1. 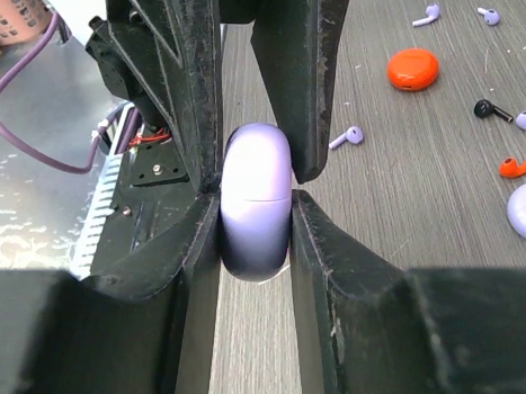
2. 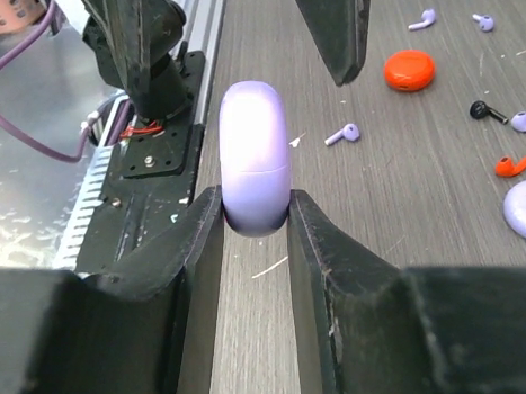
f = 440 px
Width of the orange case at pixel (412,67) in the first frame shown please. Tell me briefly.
About 4.9 cm.
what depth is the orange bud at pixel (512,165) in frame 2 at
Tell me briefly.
Close to 34.9 cm.
